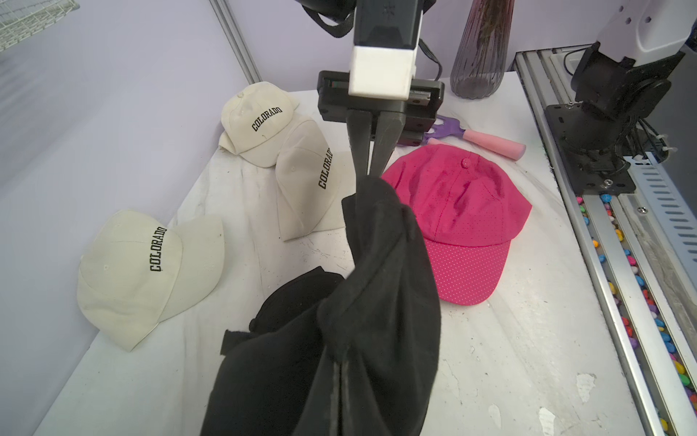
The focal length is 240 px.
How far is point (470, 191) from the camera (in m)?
0.355
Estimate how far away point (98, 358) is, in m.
0.376
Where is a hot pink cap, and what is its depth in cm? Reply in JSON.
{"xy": [470, 208], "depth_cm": 33.7}
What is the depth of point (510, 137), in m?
0.462
